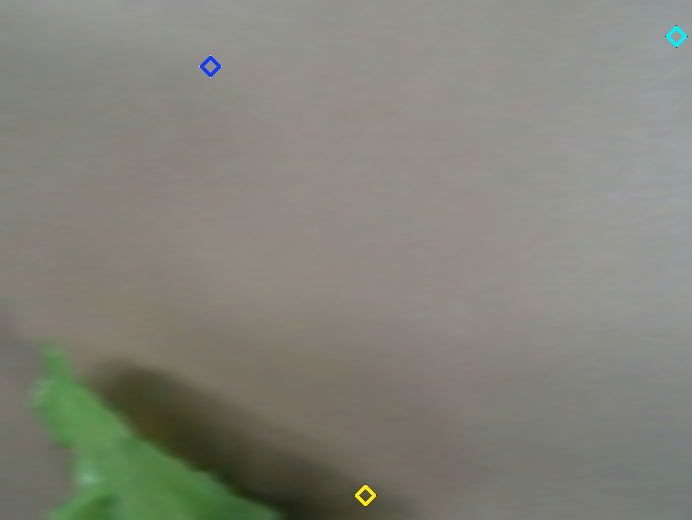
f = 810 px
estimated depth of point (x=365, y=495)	16 cm
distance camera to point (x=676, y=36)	14 cm
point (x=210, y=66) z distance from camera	14 cm
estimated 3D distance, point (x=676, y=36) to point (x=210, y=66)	8 cm
